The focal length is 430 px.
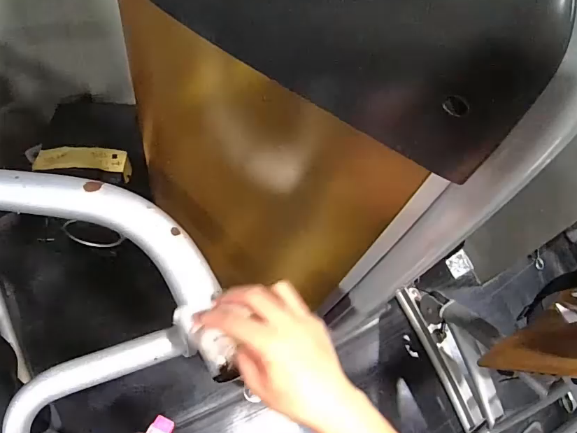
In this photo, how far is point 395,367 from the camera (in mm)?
1546

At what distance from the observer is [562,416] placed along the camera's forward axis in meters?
1.47

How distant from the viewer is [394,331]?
1.56 m

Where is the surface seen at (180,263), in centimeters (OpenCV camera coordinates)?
(-11.1, 4.9, 43.2)

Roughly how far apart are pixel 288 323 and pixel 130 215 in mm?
209

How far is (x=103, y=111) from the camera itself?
1.25 metres

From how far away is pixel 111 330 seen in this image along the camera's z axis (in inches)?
57.33

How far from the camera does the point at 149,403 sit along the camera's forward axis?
1224 millimetres

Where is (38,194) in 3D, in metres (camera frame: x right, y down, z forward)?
(-0.277, -0.032, 0.426)

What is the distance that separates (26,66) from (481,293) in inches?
75.70

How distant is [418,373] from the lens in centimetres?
153.8

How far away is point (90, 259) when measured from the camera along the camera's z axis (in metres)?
1.47

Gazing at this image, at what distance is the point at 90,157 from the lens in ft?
3.50

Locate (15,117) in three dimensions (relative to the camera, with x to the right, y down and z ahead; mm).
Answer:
(-810, -340, 1111)
